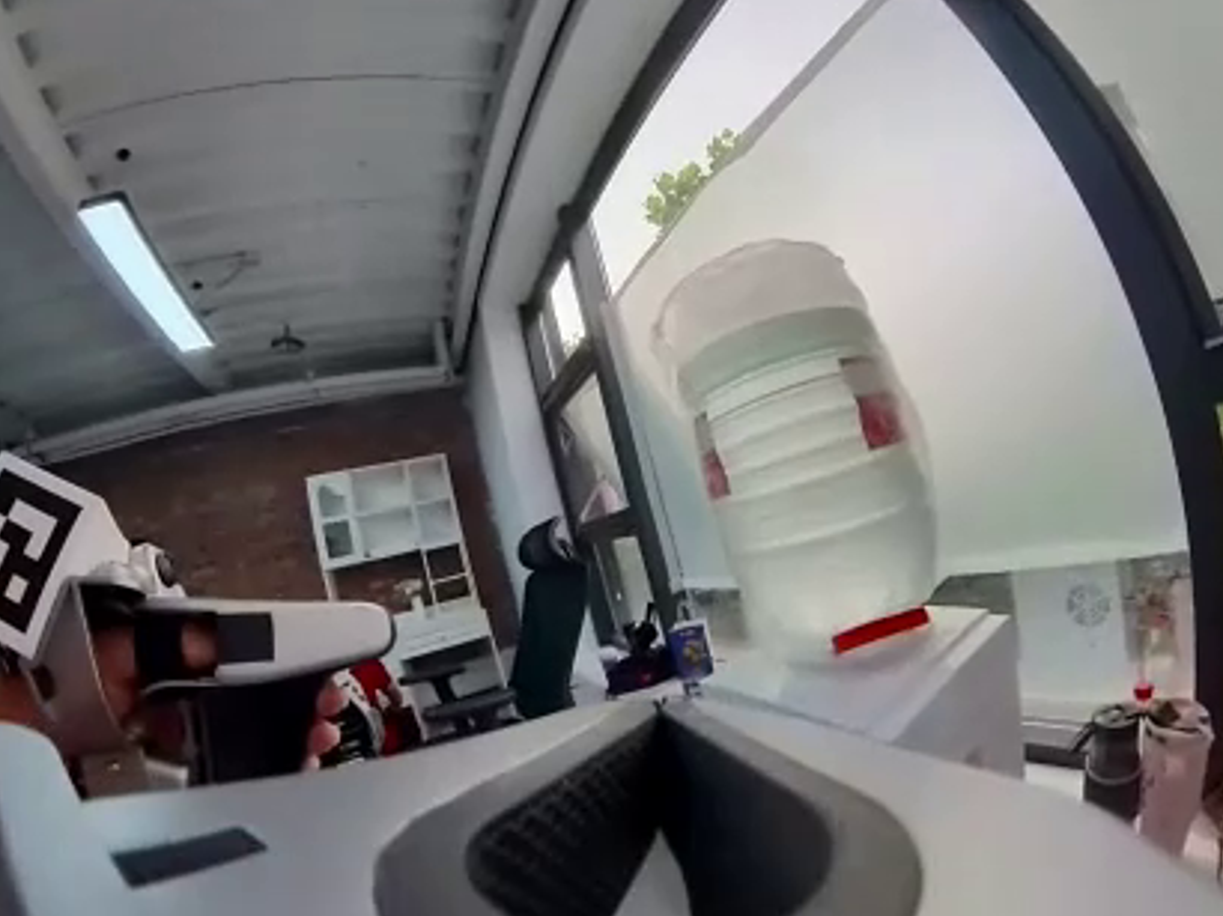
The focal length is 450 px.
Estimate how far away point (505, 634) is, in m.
3.193
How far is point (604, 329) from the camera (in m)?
1.886
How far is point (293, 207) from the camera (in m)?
1.599
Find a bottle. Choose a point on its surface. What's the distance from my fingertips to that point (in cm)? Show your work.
Where the fingertips would meet: pixel (631, 692), depth ≈ 10.7 cm
Bottle: pixel (803, 458), depth ≈ 43.0 cm
Forward = object depth − fingertip depth = 43.0 − 10.7 = 32.3 cm
Right of the fingertips ≈ 14.8 cm
Down from the fingertips ≈ -7.5 cm
Total distance = √(forward² + right² + down²) = √(32.3² + 14.8² + (-7.5)²) = 36.3 cm
